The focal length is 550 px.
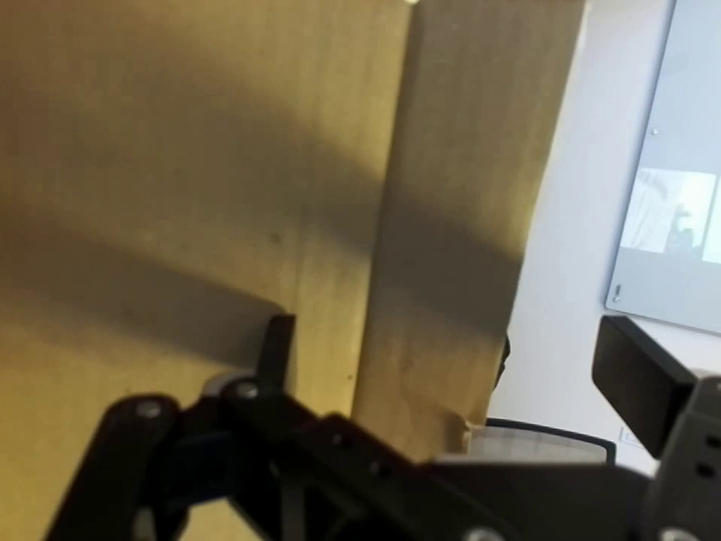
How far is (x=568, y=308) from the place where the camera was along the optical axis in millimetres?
2812

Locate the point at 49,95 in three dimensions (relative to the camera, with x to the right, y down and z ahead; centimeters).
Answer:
(-7.3, -4.1, 12.6)

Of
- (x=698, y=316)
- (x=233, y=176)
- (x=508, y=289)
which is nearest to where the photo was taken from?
(x=233, y=176)

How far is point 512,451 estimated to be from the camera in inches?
45.84

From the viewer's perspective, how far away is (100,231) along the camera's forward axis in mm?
138

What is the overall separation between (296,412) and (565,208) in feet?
9.811

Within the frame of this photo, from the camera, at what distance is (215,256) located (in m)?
0.151

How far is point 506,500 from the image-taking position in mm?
88

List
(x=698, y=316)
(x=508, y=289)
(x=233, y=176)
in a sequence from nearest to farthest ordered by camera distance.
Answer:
1. (x=233, y=176)
2. (x=508, y=289)
3. (x=698, y=316)

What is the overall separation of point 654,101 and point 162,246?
300.2cm

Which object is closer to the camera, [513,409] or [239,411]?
[239,411]

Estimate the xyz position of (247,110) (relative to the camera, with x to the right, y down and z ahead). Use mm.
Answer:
(-29, -41, 142)

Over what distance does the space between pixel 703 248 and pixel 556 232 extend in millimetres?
644

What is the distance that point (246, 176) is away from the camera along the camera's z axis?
147 mm

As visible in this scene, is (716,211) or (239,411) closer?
(239,411)

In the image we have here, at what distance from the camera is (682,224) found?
256.6cm

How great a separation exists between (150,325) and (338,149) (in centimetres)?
7.1

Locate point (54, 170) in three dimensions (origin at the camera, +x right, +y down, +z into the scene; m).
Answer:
(-0.074, -0.024, 0.131)

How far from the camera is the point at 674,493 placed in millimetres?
80

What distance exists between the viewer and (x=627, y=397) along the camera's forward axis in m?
0.145

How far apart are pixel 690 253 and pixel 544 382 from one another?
0.892 m

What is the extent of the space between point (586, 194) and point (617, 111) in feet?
1.385
